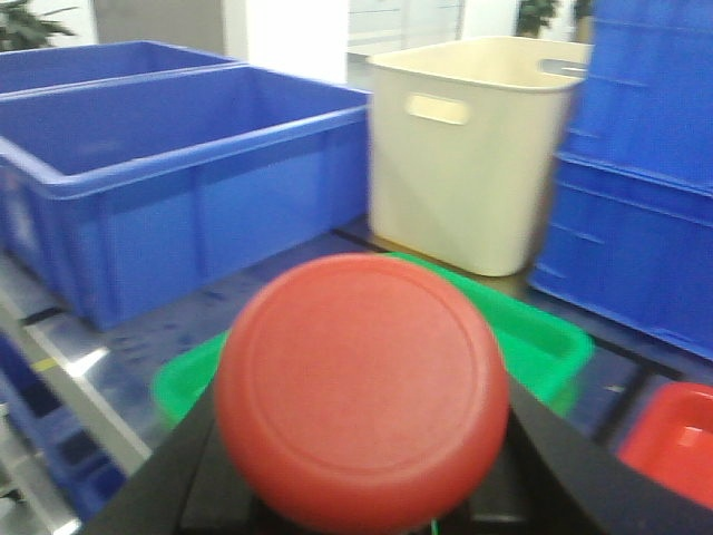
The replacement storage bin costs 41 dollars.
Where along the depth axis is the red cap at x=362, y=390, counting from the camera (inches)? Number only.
2.8

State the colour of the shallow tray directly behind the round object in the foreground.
The shallow tray is green.

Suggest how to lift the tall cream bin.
By its cut-out handles

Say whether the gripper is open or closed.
Closed around the round object

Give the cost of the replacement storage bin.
41 dollars

